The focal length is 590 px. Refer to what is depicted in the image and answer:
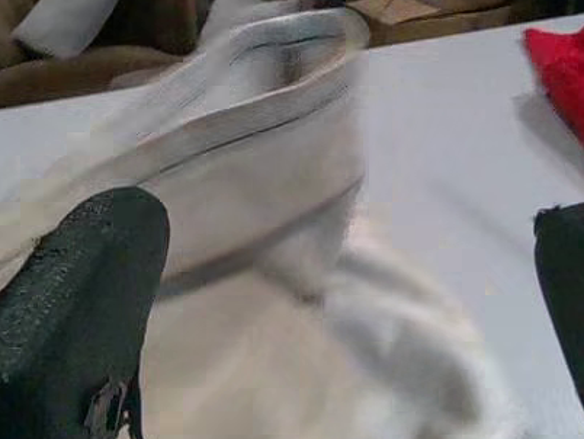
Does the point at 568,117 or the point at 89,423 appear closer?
the point at 89,423

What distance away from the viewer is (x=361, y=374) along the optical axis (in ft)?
0.90

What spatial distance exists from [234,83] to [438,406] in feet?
0.50

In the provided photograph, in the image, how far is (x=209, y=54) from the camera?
218 mm

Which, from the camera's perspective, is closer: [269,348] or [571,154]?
[269,348]

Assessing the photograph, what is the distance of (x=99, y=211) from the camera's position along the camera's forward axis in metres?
0.08

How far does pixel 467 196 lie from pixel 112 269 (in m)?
0.39

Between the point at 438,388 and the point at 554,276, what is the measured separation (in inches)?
6.65

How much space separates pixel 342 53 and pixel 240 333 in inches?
4.66

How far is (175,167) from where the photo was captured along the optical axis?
18.7 centimetres

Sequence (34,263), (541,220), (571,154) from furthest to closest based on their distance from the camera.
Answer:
(571,154) → (541,220) → (34,263)

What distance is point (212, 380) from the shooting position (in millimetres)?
227

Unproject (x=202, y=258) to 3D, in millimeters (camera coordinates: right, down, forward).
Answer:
(-31, 13, 206)

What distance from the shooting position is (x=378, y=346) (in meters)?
0.29

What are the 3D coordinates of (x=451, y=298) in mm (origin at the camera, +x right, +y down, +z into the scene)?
(83, 42, 312)

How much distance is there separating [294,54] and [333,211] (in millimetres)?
82

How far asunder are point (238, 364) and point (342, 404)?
0.04 m

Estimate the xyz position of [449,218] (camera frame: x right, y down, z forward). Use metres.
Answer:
(0.109, 0.000, 0.408)

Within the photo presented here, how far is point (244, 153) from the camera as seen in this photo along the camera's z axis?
0.20m

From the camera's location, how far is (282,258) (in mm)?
269

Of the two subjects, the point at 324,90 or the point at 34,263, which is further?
the point at 324,90

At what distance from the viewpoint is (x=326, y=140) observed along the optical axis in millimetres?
227

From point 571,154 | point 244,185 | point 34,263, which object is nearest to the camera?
point 34,263
